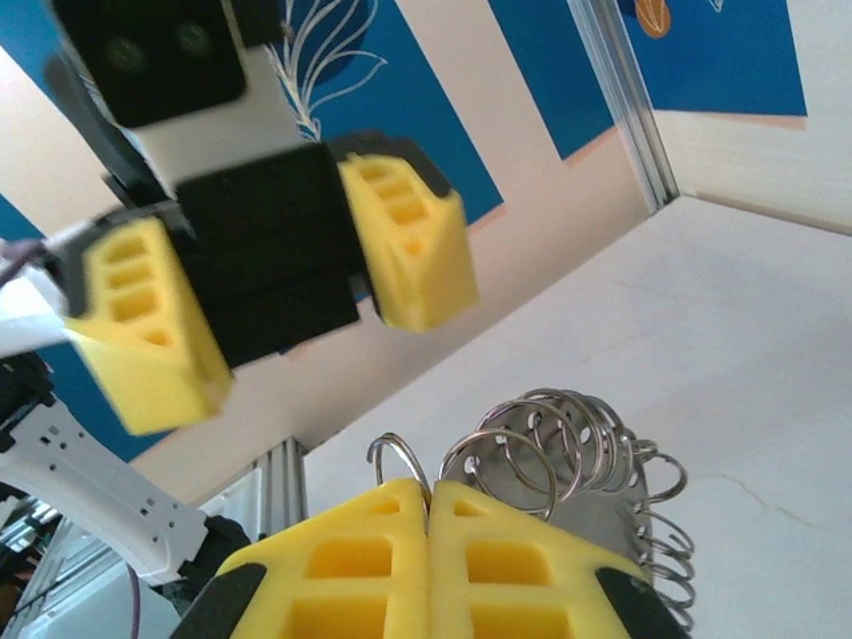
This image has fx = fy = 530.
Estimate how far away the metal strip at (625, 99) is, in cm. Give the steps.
True size ~ 5.2 cm
Opposite edges: (610, 106), (645, 92)
Apparent size = sqrt((645 - 610)**2 + (106 - 92)**2) = 38 px
Distance from the camera = focal length * true size / apparent size = 530 * 5.2 / 38 = 72.5 cm
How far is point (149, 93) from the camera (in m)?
0.149
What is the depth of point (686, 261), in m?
0.671
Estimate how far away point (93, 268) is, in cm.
13.5
